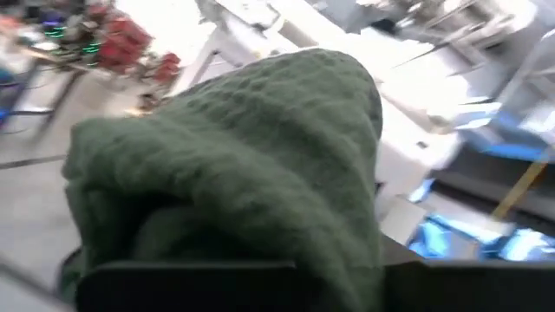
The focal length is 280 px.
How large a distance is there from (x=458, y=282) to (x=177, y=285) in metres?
0.04

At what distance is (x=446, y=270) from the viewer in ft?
0.11

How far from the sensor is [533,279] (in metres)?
0.03

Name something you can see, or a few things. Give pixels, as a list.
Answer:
- dark green garment [259, 216]

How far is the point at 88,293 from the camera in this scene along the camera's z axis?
0.115 ft

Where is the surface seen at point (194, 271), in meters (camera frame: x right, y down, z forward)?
(-0.010, 0.014, 0.035)

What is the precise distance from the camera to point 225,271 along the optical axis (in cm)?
3.4

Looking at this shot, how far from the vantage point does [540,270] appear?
0.03m

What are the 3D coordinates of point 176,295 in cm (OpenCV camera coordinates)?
(-1.3, 1.7, 3.5)

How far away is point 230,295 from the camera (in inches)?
1.38

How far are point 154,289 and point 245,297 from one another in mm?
11

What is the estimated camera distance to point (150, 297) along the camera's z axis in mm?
35

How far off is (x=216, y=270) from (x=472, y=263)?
32 millimetres

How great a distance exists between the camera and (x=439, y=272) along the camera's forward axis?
0.03 meters
